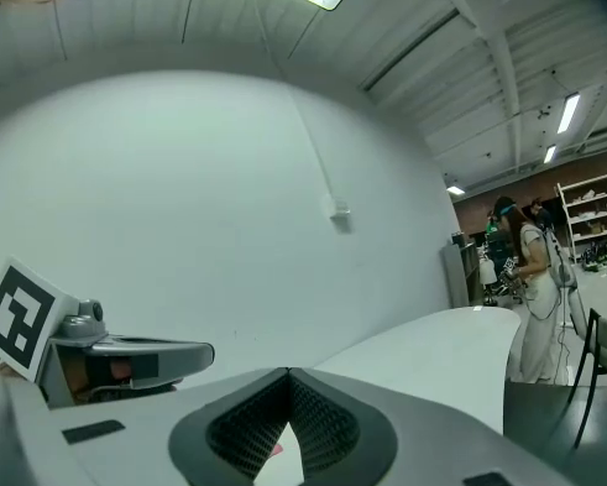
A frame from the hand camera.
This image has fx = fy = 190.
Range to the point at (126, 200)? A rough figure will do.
Depth: 43 centimetres.
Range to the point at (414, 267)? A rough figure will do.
Depth: 107 centimetres.
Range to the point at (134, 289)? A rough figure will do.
Depth: 38 centimetres.
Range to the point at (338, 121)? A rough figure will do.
Depth: 107 centimetres.
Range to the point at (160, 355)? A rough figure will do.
Depth: 10 centimetres.
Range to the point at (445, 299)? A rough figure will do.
Depth: 124 centimetres.
